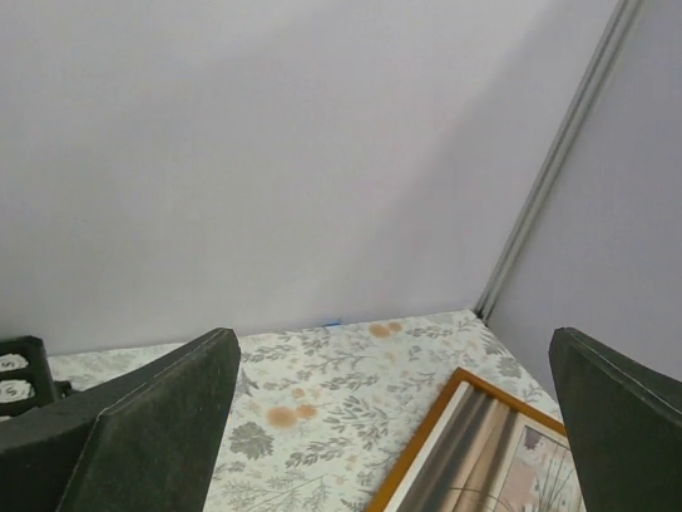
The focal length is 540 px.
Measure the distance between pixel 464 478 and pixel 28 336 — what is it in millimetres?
614

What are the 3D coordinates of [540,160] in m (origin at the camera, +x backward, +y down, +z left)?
(-1.001, -0.185, -0.384)

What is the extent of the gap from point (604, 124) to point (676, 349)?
0.406 m

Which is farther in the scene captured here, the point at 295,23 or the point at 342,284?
the point at 342,284

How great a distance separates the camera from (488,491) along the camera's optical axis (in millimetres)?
741

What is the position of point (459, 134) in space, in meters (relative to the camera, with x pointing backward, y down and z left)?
(-0.876, -0.199, -0.196)

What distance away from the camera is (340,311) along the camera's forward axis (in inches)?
39.03

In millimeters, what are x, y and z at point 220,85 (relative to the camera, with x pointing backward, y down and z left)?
(-665, -202, 142)

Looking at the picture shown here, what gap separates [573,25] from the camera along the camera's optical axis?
2.799ft

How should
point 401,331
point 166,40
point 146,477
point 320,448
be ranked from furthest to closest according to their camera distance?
point 401,331
point 320,448
point 166,40
point 146,477

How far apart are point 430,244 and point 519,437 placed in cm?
37.3

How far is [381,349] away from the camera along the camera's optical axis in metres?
0.964

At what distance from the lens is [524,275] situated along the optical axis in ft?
3.580

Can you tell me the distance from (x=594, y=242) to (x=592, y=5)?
403 mm

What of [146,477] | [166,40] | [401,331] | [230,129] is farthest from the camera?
[401,331]

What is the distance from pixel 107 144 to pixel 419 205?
0.488 meters

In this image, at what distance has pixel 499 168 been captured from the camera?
3.162 feet

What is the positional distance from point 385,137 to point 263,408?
17.14 inches

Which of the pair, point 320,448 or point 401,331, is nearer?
point 320,448

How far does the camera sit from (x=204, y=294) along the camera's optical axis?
2.741 ft

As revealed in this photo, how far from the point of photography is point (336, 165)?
2.634 feet

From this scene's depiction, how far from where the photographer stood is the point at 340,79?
2.386ft

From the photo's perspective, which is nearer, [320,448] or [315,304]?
[320,448]
